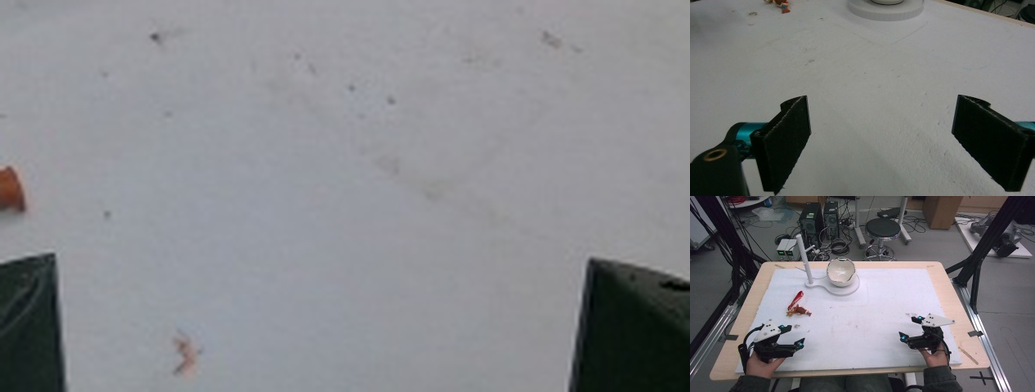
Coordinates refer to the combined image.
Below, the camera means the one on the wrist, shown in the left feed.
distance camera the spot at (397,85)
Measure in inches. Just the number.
10.6

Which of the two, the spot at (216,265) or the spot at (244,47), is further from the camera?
spot at (244,47)

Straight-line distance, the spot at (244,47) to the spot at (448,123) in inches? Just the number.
3.1

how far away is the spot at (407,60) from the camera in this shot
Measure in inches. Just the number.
11.0

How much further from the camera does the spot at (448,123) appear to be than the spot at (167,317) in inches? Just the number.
2.7

